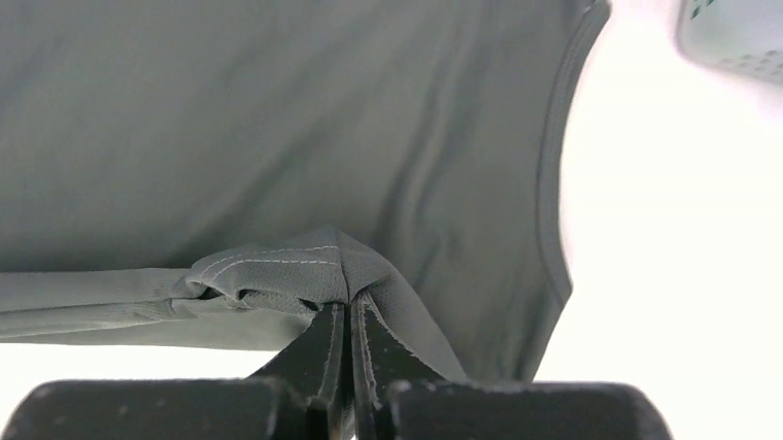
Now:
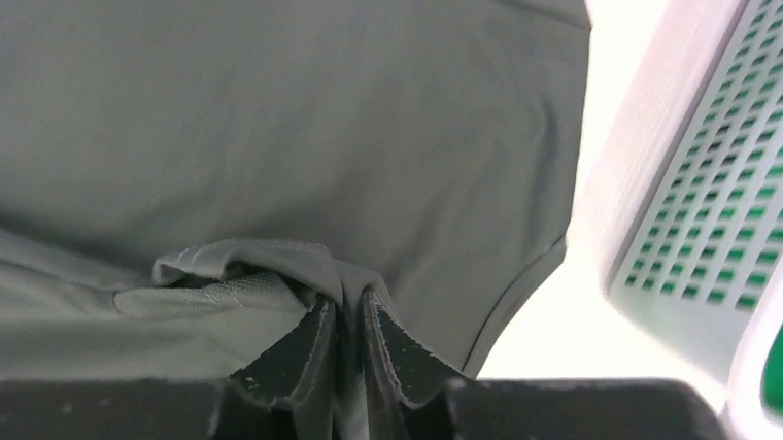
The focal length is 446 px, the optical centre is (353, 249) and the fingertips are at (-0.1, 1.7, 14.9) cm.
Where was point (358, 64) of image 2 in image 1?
out of view
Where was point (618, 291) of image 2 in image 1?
[688, 30]
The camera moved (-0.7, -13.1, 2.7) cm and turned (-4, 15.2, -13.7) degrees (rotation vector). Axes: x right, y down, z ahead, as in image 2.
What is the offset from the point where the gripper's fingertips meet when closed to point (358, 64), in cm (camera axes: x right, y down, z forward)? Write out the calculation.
Same point in image 1: out of view, so can't triangulate
Depth by eye ~ 21.0 cm
Right of the camera = (x - centre x) * depth / focal length = (358 - 353) * 21.0 / 446 = 0.2 cm
Down from the camera = (y - centre y) * depth / focal length = (64 - 249) * 21.0 / 446 = -8.7 cm
From the fingertips = (right, down, depth) - fingertips = (0.2, -8.7, 21.0) - (-0.1, 1.7, 14.9) = (0.3, -10.4, 6.1) cm
Between the fingers? no
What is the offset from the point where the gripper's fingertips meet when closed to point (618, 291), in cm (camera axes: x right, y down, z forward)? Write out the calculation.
Same point in image 1: (688, 30)
Lens distortion: small
With the camera's turn undone = (688, 30) rotated by (4, -15.2, 13.7) degrees = (576, 91)
Parallax in y = 91 - 291 = -200 px
Pixels from centre = 91 - 249 = -158 px
Depth = (focal length * move down - pixels from centre * move ahead) / parallax = (446 * (-13.1) - (-158) * 2.7) / (-200) = (-5842.6 - (-426.6)) / (-200) = -5416 / (-200) = 27.1 cm
Right of the camera ~ 16.3 cm
Down from the camera ~ 2.6 cm
From the fingertips = (right, down, depth) - fingertips = (16.3, 2.6, 27.1) - (-0.1, 1.7, 14.9) = (16.4, 0.9, 12.2) cm
Between the fingers? no
